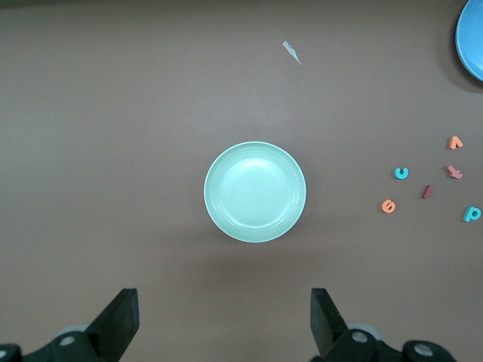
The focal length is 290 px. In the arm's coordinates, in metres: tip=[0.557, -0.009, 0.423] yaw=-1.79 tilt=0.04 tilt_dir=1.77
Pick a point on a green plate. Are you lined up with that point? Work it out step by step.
Green plate: at (255, 191)
Spot straight below the gripper: (247, 193)
Error right in the image ~ 0.016 m
Error up in the image ~ 0.003 m
Image right, in the arm's axes = (cos(yaw), sin(yaw)) = (cos(-1.79), sin(-1.79)) = (-0.217, -0.976)
Image up, in the arm's axes = (-sin(yaw), cos(yaw)) = (0.976, -0.217)
Move = error right * image right + error up * image up = 0.016 * (-0.217, -0.976) + 0.003 * (0.976, -0.217) = (-0.001, -0.016) m
New position = tip + move = (0.557, -0.009) + (-0.001, -0.016) = (0.556, -0.025) m
Distance to move = sqrt((-0.001)**2 + (-0.016)**2) = 0.016 m
Lined up (within 0.02 m)? 0.016 < 0.02, so yes
